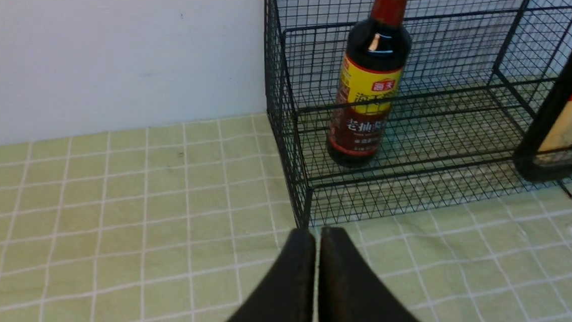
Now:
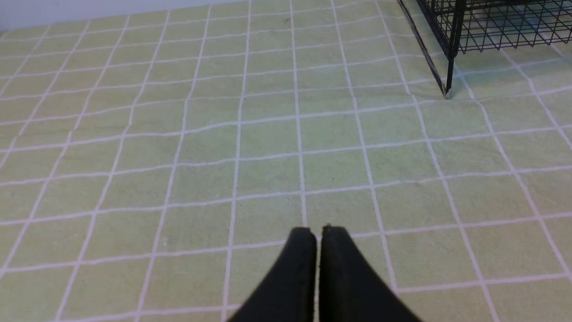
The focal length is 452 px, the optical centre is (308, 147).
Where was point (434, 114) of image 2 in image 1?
hidden
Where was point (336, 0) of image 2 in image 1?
[223, 130]
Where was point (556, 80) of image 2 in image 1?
[380, 231]
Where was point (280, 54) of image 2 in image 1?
[175, 197]
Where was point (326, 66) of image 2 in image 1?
[214, 212]
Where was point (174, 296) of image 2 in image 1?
out of view
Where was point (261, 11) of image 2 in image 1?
[158, 142]
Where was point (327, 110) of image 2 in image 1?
[214, 265]
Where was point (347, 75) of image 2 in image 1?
[230, 223]
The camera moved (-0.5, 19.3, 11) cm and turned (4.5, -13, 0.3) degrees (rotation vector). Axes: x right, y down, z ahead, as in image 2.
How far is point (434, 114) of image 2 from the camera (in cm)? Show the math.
In image 1: hidden, so can't triangulate
Depth by eye ≈ 35.7 cm
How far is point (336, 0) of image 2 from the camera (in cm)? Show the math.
In image 1: (223, 130)
Lens distortion: small
With the camera's turn undone = (223, 130) rotated by (-4.5, 13, -0.3) degrees = (327, 166)
Parallax in y = 166 − 0 = 166 px
Pixels from centre = 166 − 147 = 19 px
Depth = (focal length × move down − pixels from centre × move ahead) ÷ parallax = (452 × 19.3 − 19 × 11) ÷ 166 = (8723.6 − 209) ÷ 166 = 8514.6 ÷ 166 = 51.3 cm
